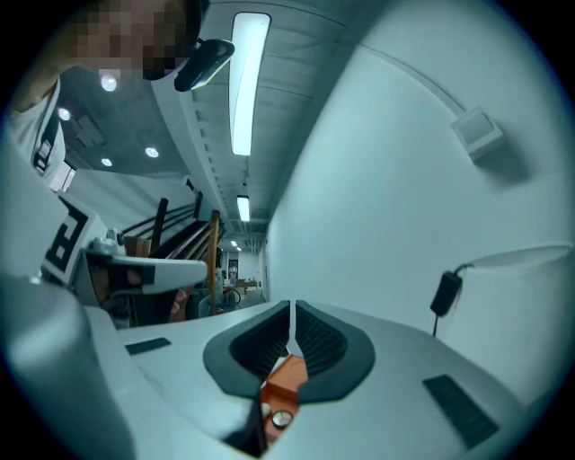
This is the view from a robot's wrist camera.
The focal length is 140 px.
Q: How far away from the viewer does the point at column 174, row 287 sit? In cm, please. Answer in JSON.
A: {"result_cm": 10.5}
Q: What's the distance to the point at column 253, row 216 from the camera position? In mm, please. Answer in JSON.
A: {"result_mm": 3334}
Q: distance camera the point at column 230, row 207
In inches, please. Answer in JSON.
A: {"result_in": 122.7}
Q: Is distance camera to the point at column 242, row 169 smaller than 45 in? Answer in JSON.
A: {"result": false}
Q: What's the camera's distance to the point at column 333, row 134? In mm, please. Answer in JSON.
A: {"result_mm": 647}
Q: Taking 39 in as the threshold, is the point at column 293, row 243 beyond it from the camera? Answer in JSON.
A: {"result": true}
